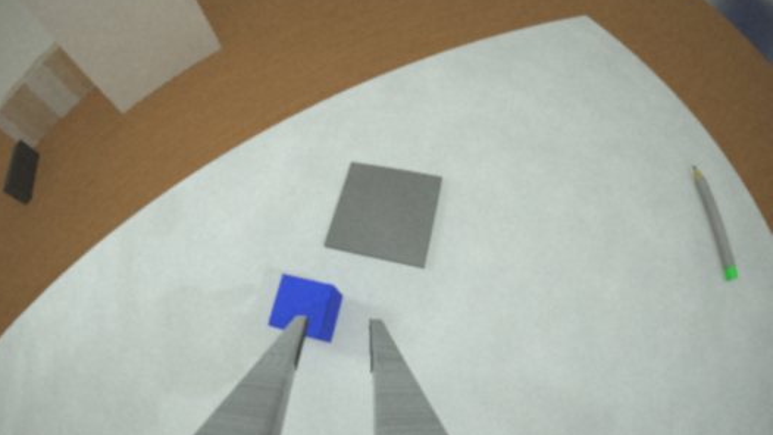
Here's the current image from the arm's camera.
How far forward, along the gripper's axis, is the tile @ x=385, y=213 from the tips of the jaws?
Roughly 12.3 centimeters ahead of the tips.
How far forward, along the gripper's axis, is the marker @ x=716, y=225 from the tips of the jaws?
Roughly 6.5 centimeters ahead of the tips.
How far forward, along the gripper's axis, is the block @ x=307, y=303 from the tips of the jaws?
Roughly 5.1 centimeters ahead of the tips.
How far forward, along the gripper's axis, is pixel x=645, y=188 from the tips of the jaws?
Roughly 11.6 centimeters ahead of the tips.
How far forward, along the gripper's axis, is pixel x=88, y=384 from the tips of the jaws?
Roughly 4.8 centimeters ahead of the tips.
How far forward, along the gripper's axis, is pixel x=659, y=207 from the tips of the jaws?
Roughly 10.1 centimeters ahead of the tips.
